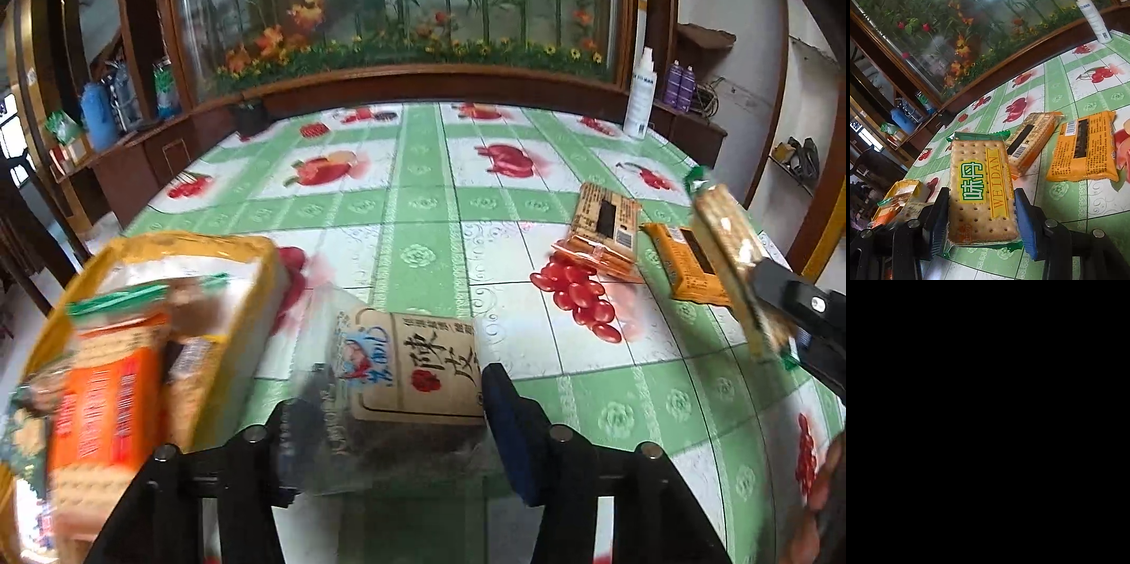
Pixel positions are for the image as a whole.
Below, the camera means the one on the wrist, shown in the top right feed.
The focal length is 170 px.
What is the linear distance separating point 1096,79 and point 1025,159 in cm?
20.7

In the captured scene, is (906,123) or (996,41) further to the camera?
(906,123)

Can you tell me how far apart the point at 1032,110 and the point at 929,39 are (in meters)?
1.29

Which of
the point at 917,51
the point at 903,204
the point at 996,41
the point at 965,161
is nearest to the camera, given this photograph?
the point at 965,161

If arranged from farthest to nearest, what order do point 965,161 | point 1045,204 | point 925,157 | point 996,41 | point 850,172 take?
point 996,41 > point 850,172 > point 925,157 > point 1045,204 > point 965,161

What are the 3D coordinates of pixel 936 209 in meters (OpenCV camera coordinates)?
(-0.029, 0.038, 0.083)

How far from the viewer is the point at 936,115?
157.6 cm

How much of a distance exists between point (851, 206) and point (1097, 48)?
3.68 m

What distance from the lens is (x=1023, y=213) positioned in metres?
0.09

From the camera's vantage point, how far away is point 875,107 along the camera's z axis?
6.304 ft

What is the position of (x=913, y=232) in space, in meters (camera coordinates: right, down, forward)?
(-0.035, 0.043, 0.063)

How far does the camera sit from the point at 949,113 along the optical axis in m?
0.70

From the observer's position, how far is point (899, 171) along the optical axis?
1186 millimetres

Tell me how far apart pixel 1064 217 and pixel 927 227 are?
0.12 m

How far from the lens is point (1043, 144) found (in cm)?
22.0

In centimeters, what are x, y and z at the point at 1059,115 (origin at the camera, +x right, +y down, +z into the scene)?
(10.2, -3.6, 22.8)

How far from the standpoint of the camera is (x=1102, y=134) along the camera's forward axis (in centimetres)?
14.5

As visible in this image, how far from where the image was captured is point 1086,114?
20.7cm

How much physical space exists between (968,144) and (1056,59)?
449 millimetres

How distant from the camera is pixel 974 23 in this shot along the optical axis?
1.02 meters

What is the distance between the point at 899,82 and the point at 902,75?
93 mm

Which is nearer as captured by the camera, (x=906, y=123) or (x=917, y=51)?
(x=917, y=51)

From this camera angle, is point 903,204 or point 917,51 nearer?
point 903,204
